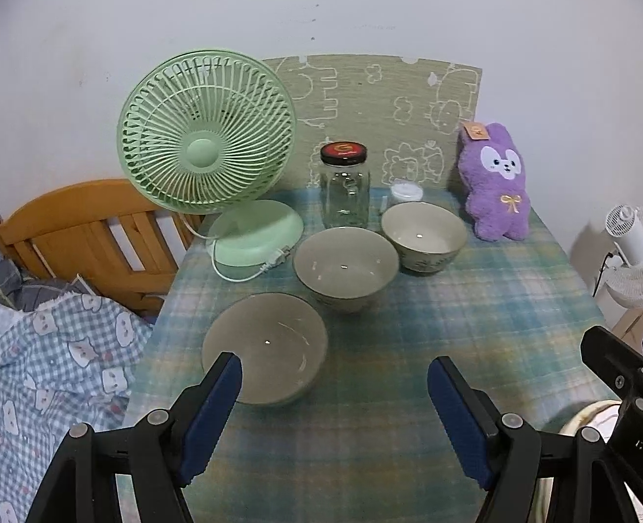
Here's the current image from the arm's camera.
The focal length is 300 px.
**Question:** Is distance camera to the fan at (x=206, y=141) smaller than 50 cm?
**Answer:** yes

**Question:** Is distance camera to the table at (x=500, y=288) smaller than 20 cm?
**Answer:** no

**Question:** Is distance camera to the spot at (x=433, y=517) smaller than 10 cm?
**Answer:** no

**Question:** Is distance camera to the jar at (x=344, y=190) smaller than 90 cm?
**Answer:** yes

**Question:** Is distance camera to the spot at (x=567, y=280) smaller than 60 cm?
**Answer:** yes

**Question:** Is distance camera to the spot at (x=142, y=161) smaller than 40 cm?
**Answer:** yes

